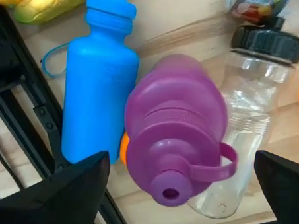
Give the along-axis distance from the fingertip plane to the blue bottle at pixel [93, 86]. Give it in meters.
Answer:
Around 0.111 m forward.
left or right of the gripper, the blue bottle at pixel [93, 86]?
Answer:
Left, as far as I can tell.
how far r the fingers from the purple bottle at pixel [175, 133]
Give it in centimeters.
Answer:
About 2.1 cm from the purple bottle at pixel [175, 133].
